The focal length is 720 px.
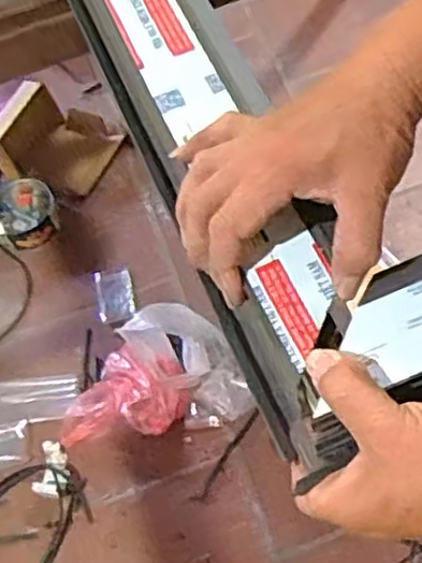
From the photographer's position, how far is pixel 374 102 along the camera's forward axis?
1.224 feet

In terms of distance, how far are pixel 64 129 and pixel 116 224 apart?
0.989ft

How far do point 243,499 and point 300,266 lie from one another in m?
0.893

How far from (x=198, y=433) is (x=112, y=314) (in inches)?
12.55

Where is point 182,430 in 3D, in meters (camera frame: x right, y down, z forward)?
(-0.050, 0.271, 1.304)

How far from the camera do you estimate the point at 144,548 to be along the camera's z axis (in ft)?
3.978

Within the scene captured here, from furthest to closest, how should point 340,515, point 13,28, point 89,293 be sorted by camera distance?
1. point 89,293
2. point 13,28
3. point 340,515

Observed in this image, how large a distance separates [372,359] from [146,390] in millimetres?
882

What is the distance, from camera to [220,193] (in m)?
0.409

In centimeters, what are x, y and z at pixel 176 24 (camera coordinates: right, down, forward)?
(-2.2, -18.0, 53.8)

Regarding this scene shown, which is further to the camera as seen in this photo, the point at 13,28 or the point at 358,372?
the point at 13,28

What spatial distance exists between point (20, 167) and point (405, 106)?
1.382 metres

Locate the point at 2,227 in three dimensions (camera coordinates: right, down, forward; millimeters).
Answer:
(-427, -107, 1592)

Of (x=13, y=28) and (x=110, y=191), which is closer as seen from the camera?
(x=13, y=28)

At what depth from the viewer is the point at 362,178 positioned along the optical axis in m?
0.377

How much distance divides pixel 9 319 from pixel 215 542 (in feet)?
2.038

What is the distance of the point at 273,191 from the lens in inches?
15.34

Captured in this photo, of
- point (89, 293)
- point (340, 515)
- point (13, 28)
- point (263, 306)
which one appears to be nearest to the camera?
point (340, 515)

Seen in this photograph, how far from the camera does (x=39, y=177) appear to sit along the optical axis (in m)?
1.644

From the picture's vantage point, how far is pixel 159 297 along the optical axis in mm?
1527

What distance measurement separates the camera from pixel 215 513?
121.9 centimetres

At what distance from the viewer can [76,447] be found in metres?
1.307
